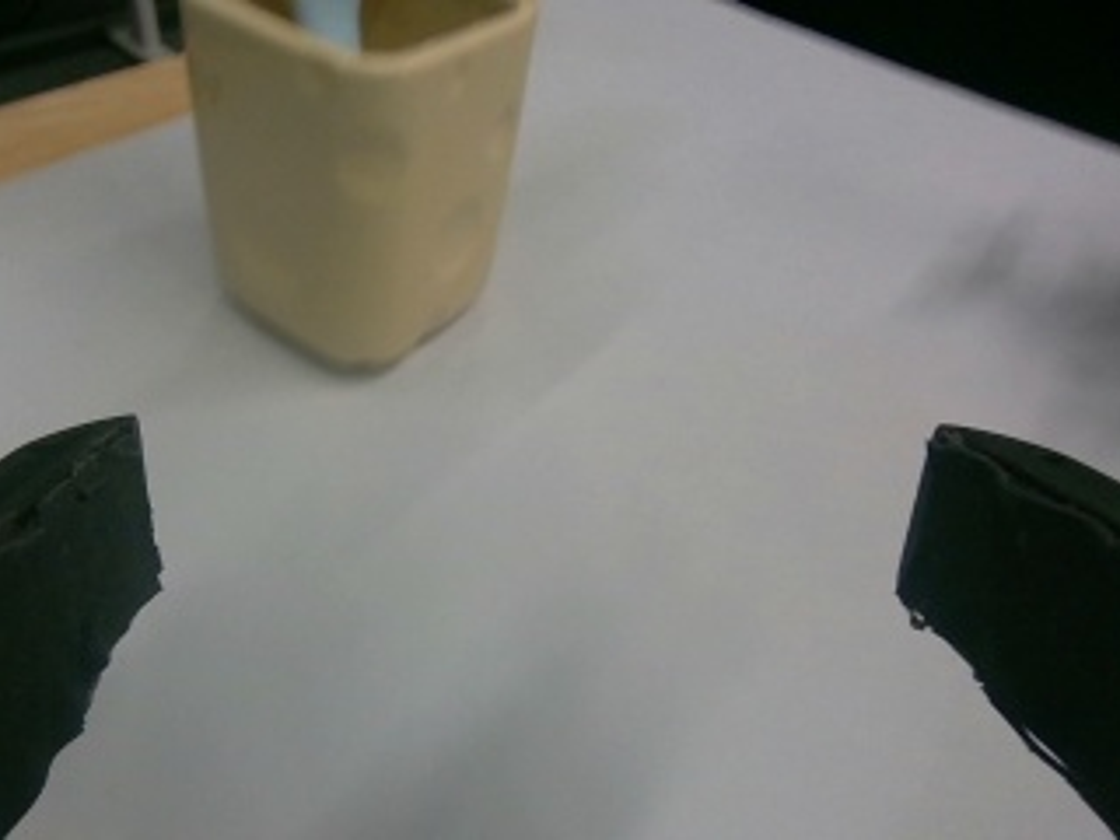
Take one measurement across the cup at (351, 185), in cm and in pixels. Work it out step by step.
Physical size ~ 9.8 cm
Endpoints: (204, 185), (509, 185)
Size in pixels = 509 - 204 = 305 px
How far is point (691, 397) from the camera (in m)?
0.280
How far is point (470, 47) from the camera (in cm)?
20.0
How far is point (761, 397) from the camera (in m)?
0.285
